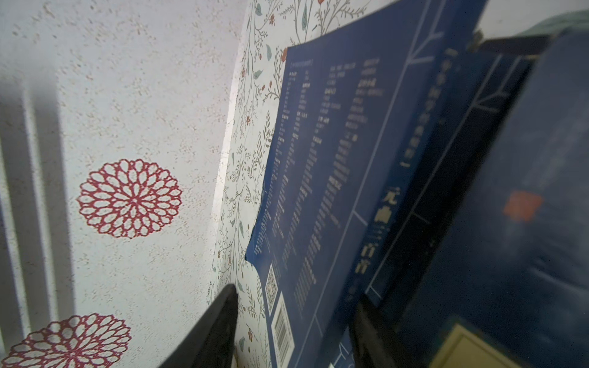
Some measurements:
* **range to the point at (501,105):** 0.074 m.
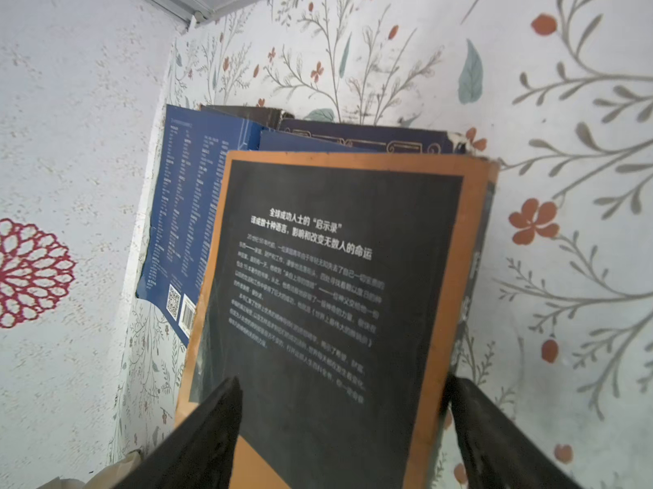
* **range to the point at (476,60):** 0.133 m.
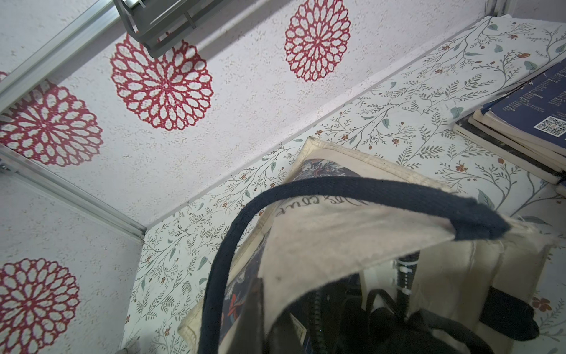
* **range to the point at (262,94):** 0.519 m.
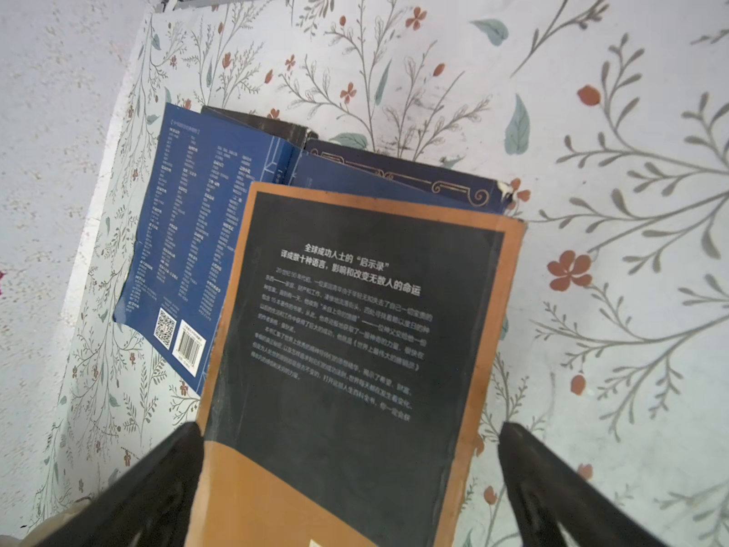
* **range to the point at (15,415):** 0.479 m.
